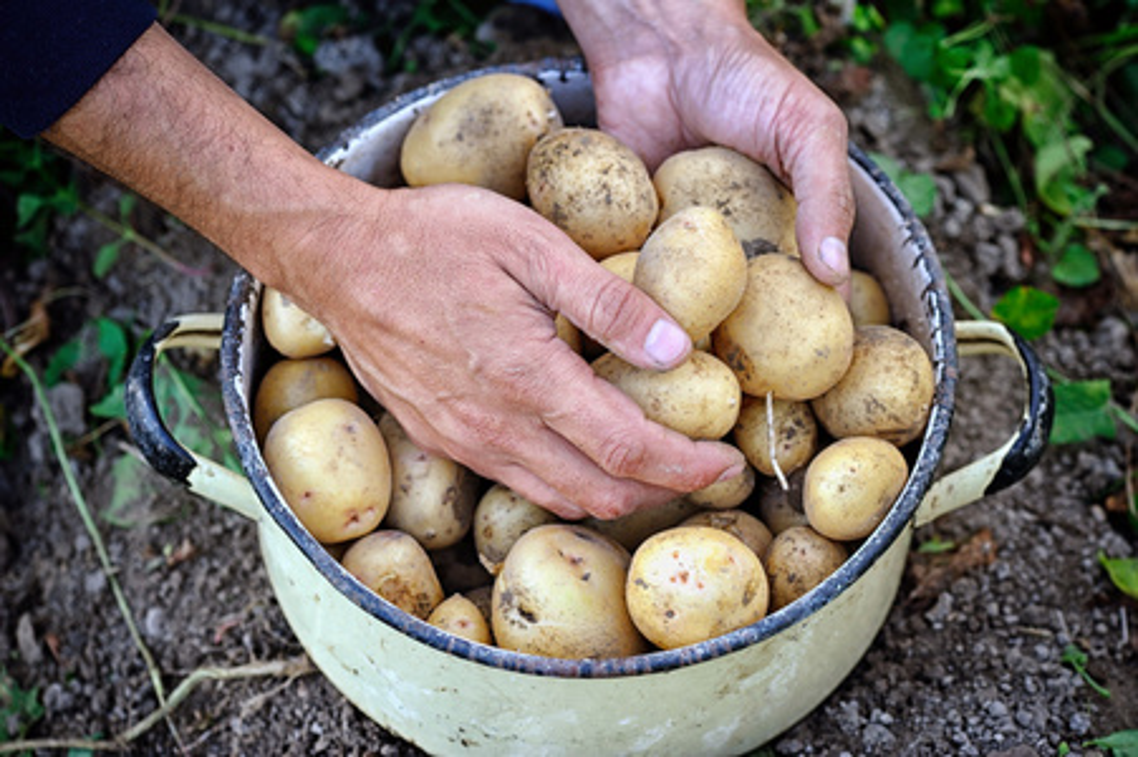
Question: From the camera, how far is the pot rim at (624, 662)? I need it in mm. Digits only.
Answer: 571

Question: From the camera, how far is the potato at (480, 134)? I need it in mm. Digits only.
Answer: 689

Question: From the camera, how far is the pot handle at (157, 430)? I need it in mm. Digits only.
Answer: 622

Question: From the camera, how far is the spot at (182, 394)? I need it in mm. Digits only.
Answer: 796

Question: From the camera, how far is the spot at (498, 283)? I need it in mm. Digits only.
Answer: 608

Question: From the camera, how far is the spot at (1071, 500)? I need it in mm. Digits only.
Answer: 792

